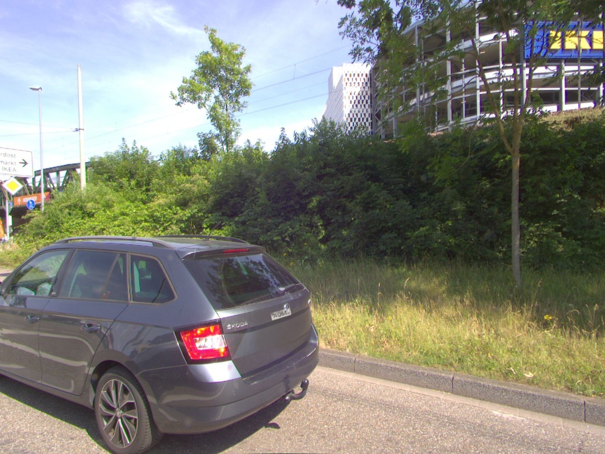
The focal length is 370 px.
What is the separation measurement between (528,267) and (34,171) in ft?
47.6

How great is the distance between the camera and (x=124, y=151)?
2596cm

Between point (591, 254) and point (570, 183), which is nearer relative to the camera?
point (591, 254)

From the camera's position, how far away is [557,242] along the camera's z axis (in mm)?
8899

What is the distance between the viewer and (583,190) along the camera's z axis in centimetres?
1144

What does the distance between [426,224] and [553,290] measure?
365 cm

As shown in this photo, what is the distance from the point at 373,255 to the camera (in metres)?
10.1

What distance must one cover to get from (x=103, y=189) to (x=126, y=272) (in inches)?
671

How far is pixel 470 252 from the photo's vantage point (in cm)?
954

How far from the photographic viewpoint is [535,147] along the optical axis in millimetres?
11651

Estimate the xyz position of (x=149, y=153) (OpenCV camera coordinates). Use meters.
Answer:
(-9.54, -4.38, 22.80)

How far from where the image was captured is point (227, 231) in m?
10.9

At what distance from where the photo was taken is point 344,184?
41.1 ft

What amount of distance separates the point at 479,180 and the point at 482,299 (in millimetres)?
7075

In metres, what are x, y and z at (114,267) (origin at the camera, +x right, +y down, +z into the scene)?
(-1.45, 0.30, 2.78)

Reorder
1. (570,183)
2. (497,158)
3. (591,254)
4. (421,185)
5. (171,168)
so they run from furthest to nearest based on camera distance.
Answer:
1. (171,168)
2. (421,185)
3. (497,158)
4. (570,183)
5. (591,254)

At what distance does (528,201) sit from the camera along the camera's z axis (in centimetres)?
1067

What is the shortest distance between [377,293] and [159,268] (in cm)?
551

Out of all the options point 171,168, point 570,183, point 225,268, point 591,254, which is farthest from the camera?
point 171,168

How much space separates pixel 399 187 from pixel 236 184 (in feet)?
18.1

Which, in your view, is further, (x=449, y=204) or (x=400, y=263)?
(x=449, y=204)

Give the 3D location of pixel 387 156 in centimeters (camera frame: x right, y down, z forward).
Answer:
(281, -225, 1254)

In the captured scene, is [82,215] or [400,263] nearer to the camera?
[400,263]
